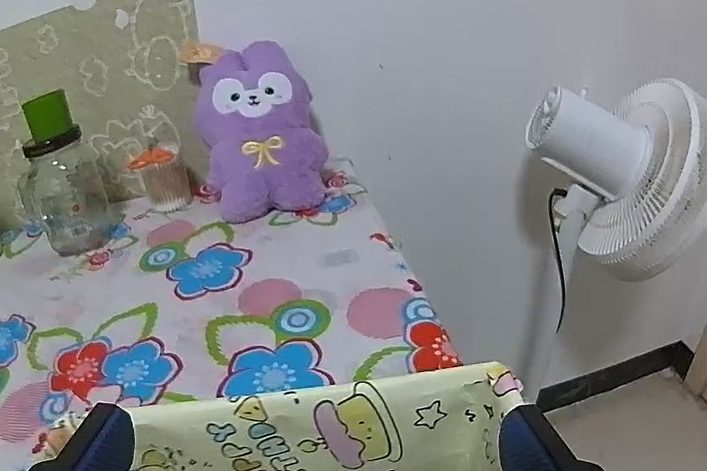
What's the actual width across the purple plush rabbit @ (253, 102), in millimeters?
118 mm.
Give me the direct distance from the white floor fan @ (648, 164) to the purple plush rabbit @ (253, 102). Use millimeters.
489 mm.
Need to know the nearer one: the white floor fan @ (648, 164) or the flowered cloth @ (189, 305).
The flowered cloth.
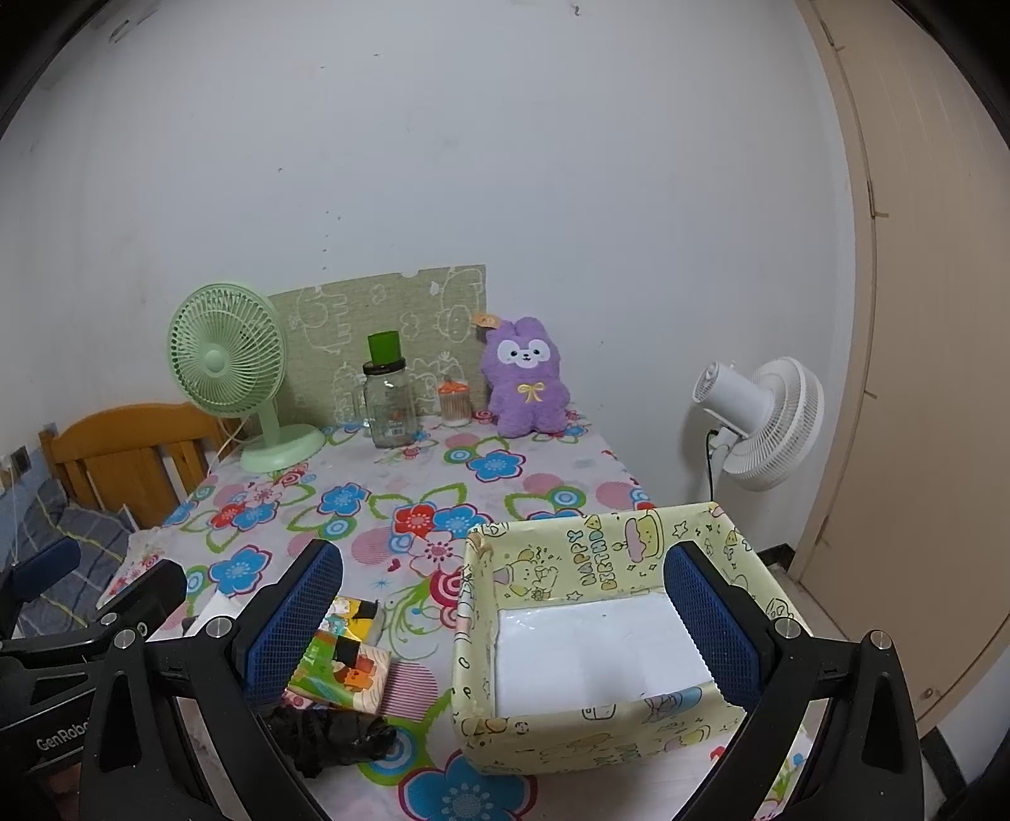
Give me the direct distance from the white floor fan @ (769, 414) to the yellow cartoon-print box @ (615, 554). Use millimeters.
569 mm.
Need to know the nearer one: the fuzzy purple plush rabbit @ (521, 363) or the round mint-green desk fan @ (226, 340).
The round mint-green desk fan.
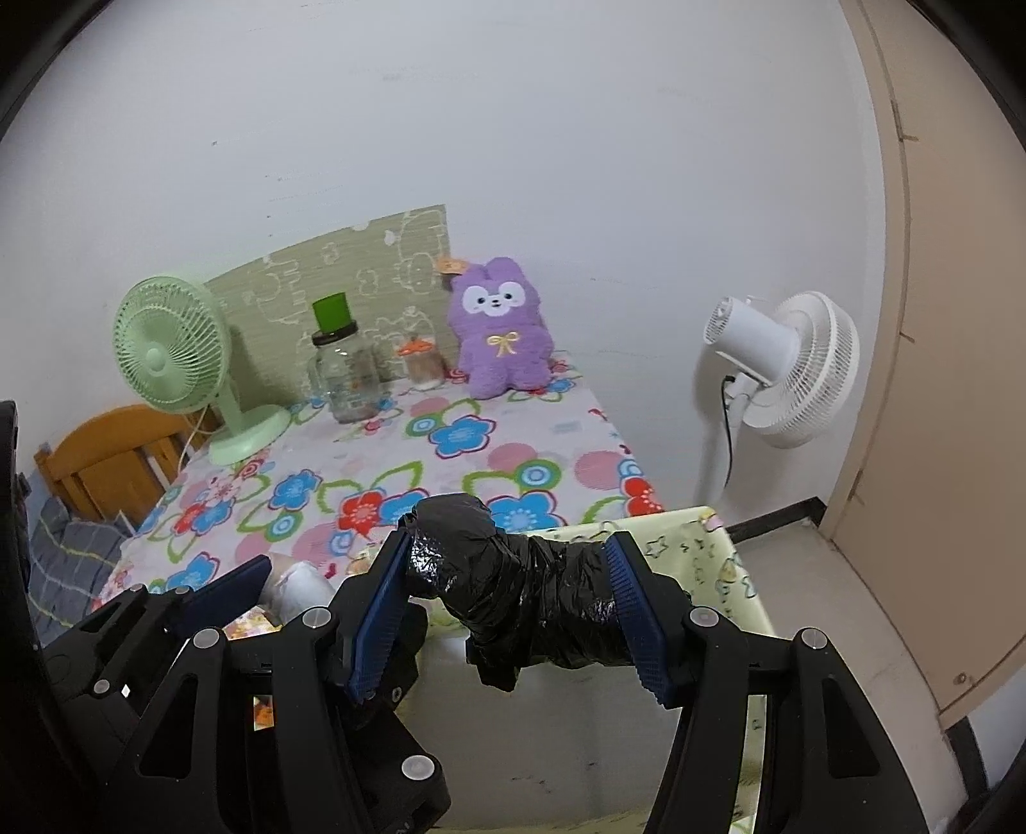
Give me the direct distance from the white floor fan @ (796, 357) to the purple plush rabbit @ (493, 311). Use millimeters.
489 mm.
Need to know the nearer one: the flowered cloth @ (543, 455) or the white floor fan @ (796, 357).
The flowered cloth.
